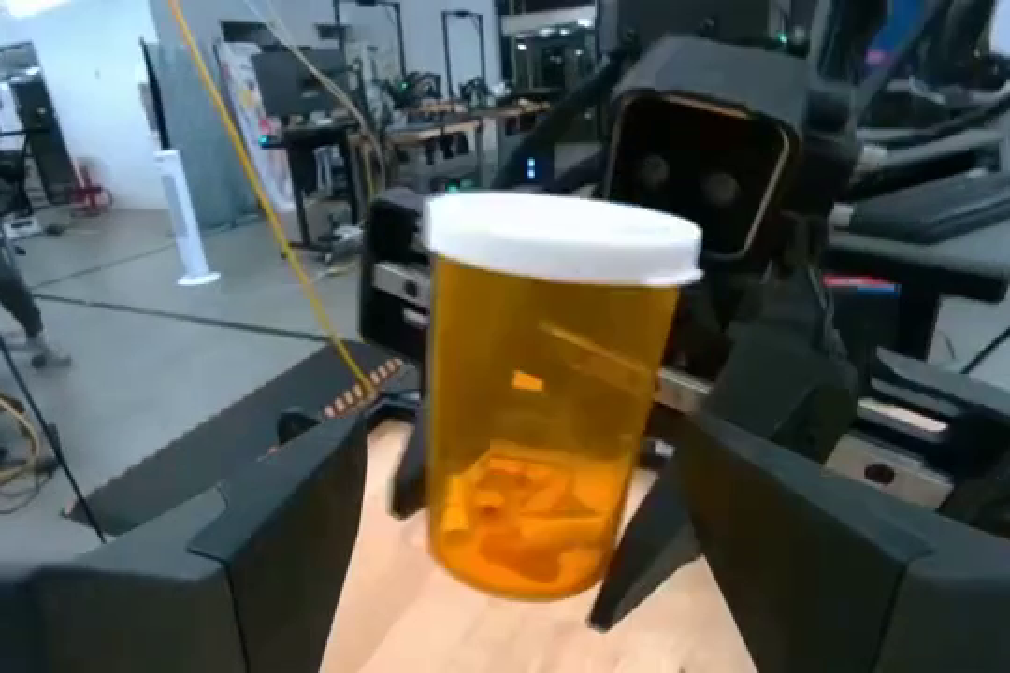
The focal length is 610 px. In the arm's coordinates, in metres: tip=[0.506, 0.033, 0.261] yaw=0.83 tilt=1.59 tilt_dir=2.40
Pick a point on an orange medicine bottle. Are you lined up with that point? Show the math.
Orange medicine bottle: pixel (562, 272)
Where the gripper would land if lowered vertically: (520, 447)
Offset right in the image ≈ 0.007 m
Offset up in the image ≈ -0.010 m, ignoring height (the point only appears above the landing spot because of the viewpoint)
Image right, in the arm's axes = (cos(yaw), sin(yaw)) = (cos(0.83), sin(0.83)) = (0.675, 0.738)
Image up, in the arm's axes = (-sin(yaw), cos(yaw)) = (-0.738, 0.675)
Move = offset right · image right + offset up · image up = 0.007 · (0.675, 0.738) + (-0.010) · (-0.738, 0.675) = (0.012, -0.002) m
Goal = tip + move = (0.506, 0.033) + (0.012, -0.002) = (0.518, 0.031) m
Distance to move = √(0.012² + (-0.002)²) = 0.012 m
Lined up (within 0.02 m)? 0.012 < 0.02, so yes
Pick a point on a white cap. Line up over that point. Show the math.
White cap: pixel (545, 236)
Where the gripper would land if lowered vertically: (520, 447)
Offset right in the image ≈ 0.004 m
Offset up in the image ≈ -0.009 m, ignoring height (the point only appears above the landing spot because of the viewpoint)
Image right, in the arm's axes = (cos(yaw), sin(yaw)) = (cos(0.83), sin(0.83)) = (0.675, 0.738)
Image up, in the arm's axes = (-sin(yaw), cos(yaw)) = (-0.738, 0.675)
Move = offset right · image right + offset up · image up = 0.004 · (0.675, 0.738) + (-0.009) · (-0.738, 0.675) = (0.009, -0.003) m
Goal = tip + move = (0.506, 0.033) + (0.009, -0.003) = (0.515, 0.030) m
Distance to move = √(0.009² + (-0.003)²) = 0.009 m
Lined up before moving (within 0.02 m)? 0.009 < 0.02, so yes
